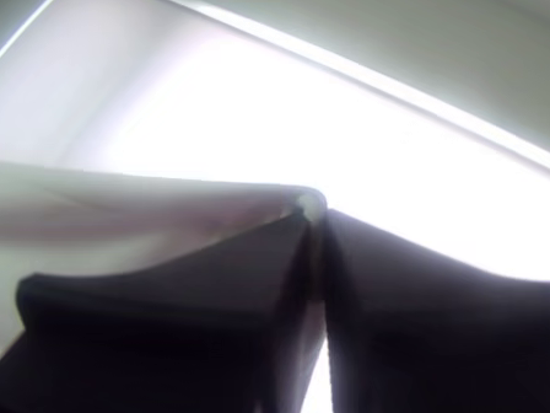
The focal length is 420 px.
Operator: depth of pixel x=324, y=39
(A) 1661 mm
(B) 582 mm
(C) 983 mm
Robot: C
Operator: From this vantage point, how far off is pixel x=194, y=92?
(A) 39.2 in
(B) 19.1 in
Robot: A
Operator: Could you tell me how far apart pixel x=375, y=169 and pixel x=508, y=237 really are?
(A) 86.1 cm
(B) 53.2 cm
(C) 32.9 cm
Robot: C
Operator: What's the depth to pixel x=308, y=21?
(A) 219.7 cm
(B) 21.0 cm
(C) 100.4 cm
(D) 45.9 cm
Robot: C
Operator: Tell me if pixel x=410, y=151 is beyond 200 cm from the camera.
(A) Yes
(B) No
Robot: B
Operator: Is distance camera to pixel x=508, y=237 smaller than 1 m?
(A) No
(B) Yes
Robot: B
